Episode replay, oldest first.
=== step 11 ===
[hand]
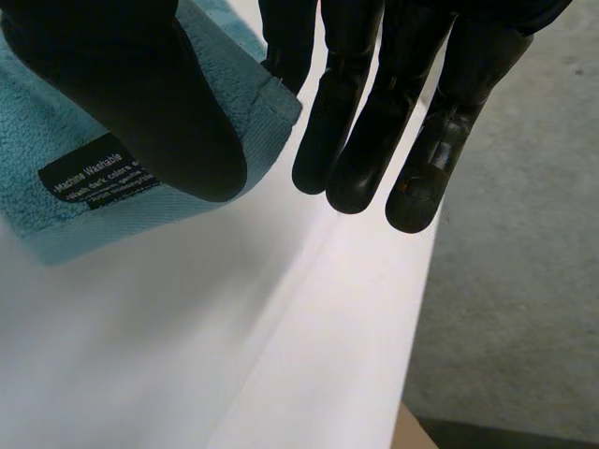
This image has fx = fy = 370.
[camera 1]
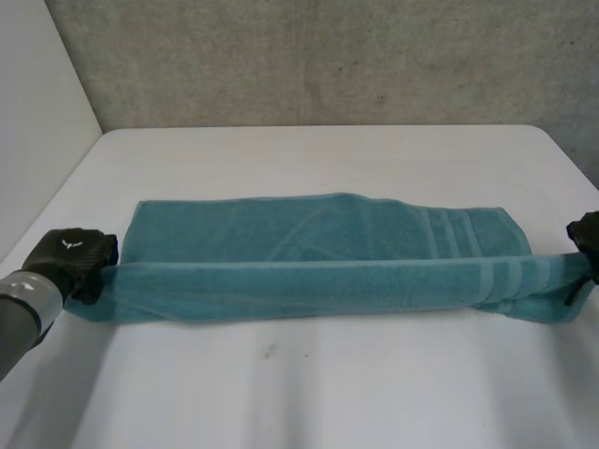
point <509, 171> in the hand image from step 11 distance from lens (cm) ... 66
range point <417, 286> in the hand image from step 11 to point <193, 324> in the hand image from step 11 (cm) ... 26
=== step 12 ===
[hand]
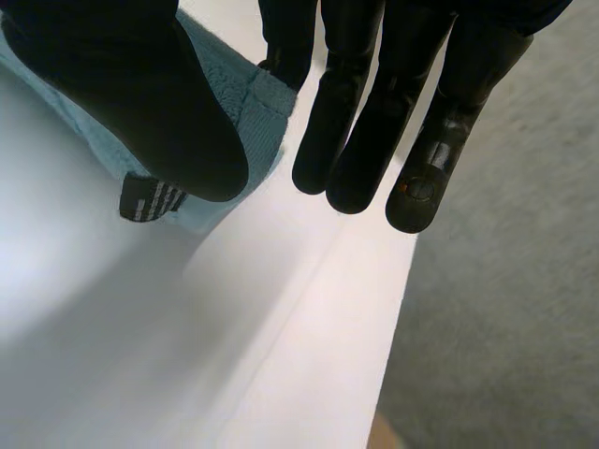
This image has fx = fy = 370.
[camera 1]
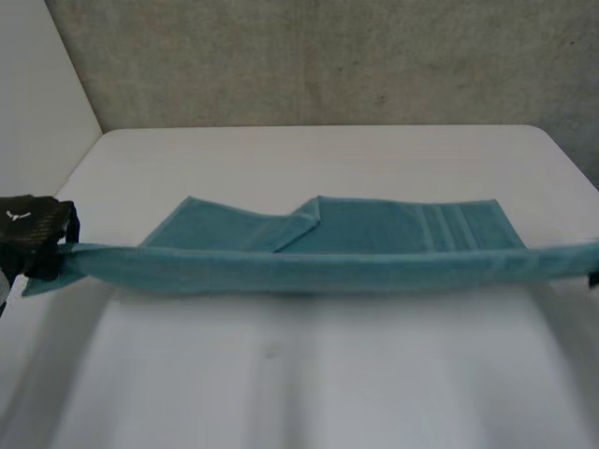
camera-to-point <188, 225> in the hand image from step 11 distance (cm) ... 21
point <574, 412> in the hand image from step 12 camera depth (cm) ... 88
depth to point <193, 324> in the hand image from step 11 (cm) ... 19
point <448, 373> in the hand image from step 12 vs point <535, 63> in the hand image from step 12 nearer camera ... point <535, 63> in the hand image from step 12
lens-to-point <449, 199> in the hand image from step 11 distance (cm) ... 74
